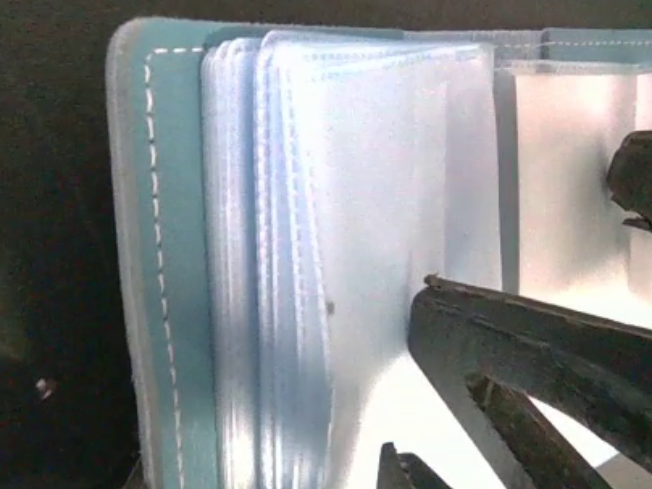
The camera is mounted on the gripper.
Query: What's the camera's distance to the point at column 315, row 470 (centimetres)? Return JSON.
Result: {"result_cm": 9.4}
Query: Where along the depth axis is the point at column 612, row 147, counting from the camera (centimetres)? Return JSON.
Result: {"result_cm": 15.2}
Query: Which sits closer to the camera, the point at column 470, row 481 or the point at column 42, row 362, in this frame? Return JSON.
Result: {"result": "point at column 42, row 362"}
